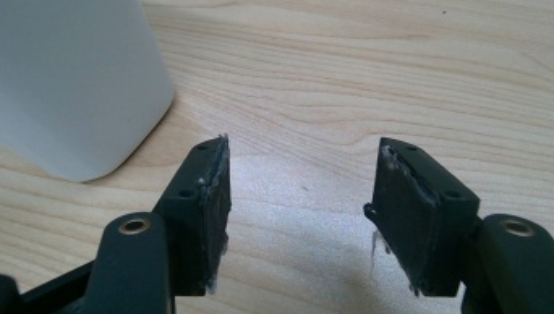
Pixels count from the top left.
Next: the spot at [128, 8] or the spot at [449, 99], which is closer to the camera?
spot at [128, 8]
What's the distance to the spot at [449, 118] from the camera position? I need it in centimeters. Digits only.
15.5
If I'm looking through this camera, how far away is the spot at [379, 238]? I need it in centimeters. Digits only.
13.0
Is it the spot at [464, 10] or the spot at [532, 178] that's closer to the camera?
spot at [532, 178]
How far away from the viewer does the spot at [316, 300] sit? I need it in centimeters. Digits only.
12.1
Roughly how far is the spot at [379, 238] from the spot at [449, 99] in the actual scene? I need it in centimeters. Digits only.
7.6
